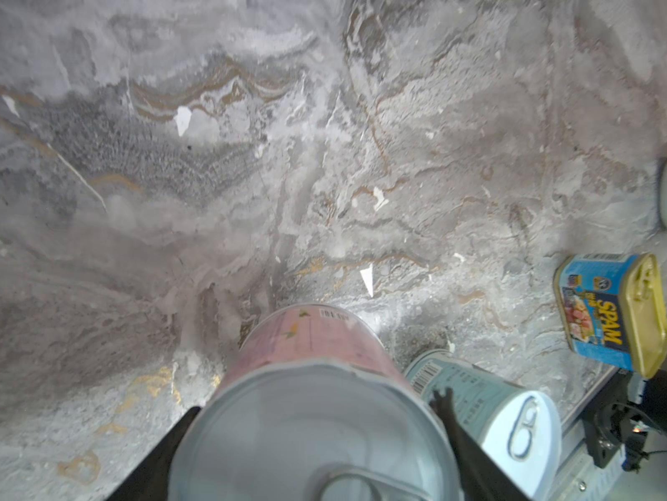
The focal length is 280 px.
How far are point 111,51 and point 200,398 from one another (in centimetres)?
15.6

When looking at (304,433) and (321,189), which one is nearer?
(304,433)

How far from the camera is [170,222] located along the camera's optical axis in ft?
0.425

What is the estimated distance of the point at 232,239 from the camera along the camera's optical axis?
0.143 m

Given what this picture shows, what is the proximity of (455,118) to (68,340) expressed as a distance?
259 mm

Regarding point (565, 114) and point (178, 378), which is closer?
point (178, 378)

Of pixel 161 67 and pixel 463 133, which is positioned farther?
pixel 463 133

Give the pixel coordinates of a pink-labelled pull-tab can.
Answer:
(310, 347)

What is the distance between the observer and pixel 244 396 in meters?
0.065

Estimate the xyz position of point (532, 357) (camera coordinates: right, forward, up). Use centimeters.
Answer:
(18.2, 27.1, -9.2)

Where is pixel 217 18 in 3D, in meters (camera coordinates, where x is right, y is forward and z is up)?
(-0.058, 0.137, 0.106)

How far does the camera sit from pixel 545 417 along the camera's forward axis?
16.9 cm

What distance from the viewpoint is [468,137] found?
221 mm

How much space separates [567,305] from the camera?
0.912ft

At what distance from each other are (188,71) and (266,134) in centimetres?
4.4

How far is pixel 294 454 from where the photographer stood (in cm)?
6.9

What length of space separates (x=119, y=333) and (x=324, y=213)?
11.7 centimetres

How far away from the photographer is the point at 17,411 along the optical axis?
10.5 cm
